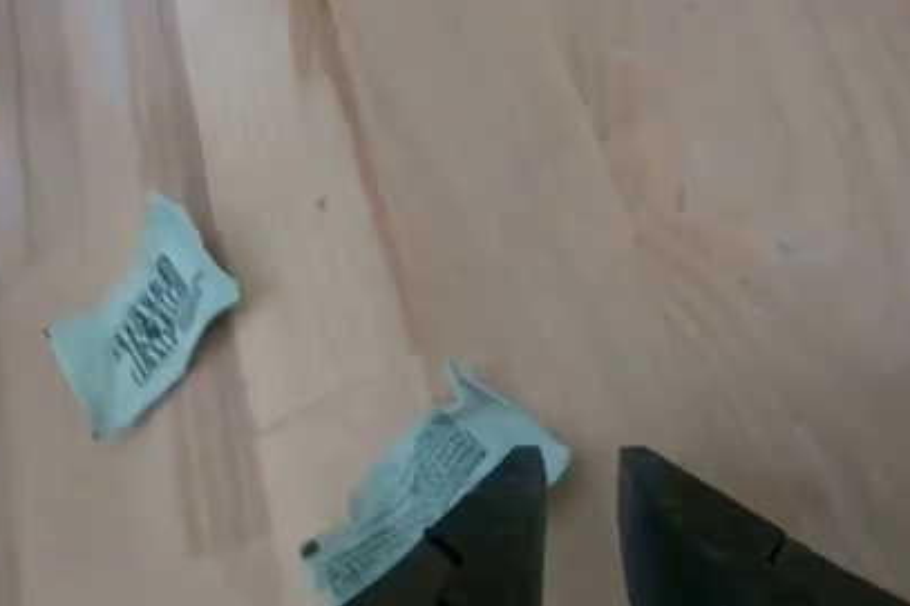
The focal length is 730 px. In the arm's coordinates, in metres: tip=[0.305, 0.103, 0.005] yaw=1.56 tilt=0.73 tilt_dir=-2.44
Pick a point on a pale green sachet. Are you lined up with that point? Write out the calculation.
Pale green sachet: at (124, 347)
Going straight down, the gripper lands at: (610, 476)
Offset right in the picture ≈ -0.130 m
Offset up in the picture ≈ 0.033 m
Picture right, in the arm's axes = (cos(yaw), sin(yaw)) = (cos(1.56), sin(1.56)) = (0.011, 1.000)
Picture up, in the arm's axes = (-sin(yaw), cos(yaw)) = (-1.000, 0.011)
Move = offset right × picture right + offset up × picture up = -0.130 × (0.011, 1.000) + 0.033 × (-1.000, 0.011) = (-0.034, -0.130) m
New position = tip + move = (0.305, 0.103) + (-0.034, -0.130) = (0.271, -0.027) m
Distance to move = √((-0.034)² + (-0.130)²) = 0.134 m
Lined up (within 0.02 m)? 0.134 ≥ 0.02, so no
